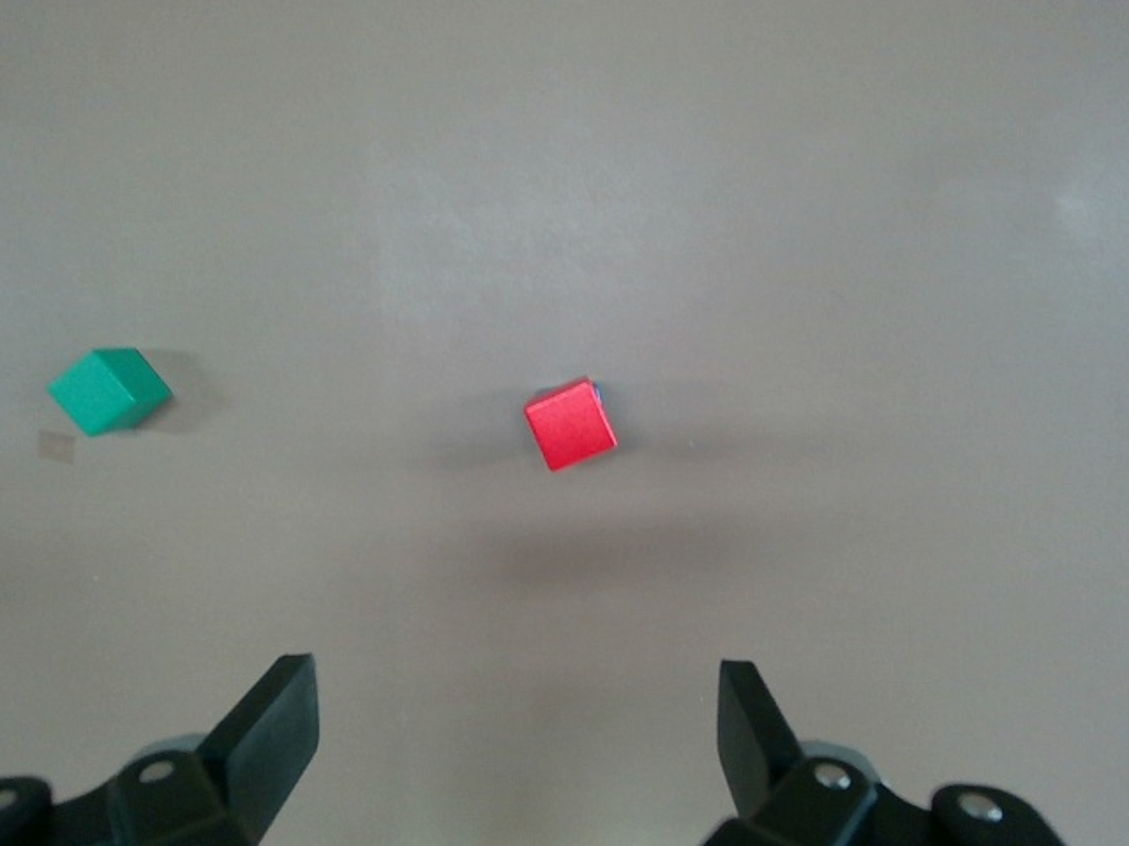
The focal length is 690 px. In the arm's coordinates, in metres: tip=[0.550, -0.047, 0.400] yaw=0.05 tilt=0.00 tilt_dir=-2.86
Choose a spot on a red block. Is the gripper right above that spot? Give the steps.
Red block: at (570, 427)
Where the gripper would land: (551, 457)
Error right in the image ≈ 0.014 m
Error up in the image ≈ 0.022 m
Image right, in the arm's axes = (cos(yaw), sin(yaw)) = (cos(0.05), sin(0.05)) = (0.999, 0.050)
Image up, in the arm's axes = (-sin(yaw), cos(yaw)) = (-0.050, 0.999)
Move = error right · image right + error up · image up = 0.014 · (0.999, 0.050) + 0.022 · (-0.050, 0.999) = (0.013, 0.023) m
Target = tip + move = (0.550, -0.047) + (0.013, 0.023) = (0.563, -0.024) m
Distance to move = √(0.013² + 0.023²) = 0.026 m
Lined up (within 0.02 m)? 0.026 ≥ 0.02, so no
